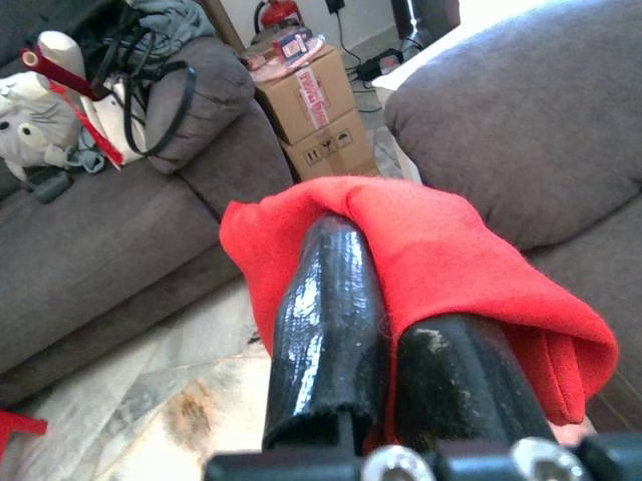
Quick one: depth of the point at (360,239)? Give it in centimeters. 7.0 centimeters
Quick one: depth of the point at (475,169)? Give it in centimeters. 38.1 centimeters
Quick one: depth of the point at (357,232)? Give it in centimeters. 7.2 centimeters
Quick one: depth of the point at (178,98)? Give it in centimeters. 79.0 centimeters
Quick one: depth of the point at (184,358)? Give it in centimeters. 105.0 centimeters
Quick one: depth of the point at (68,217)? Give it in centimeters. 89.3 centimeters
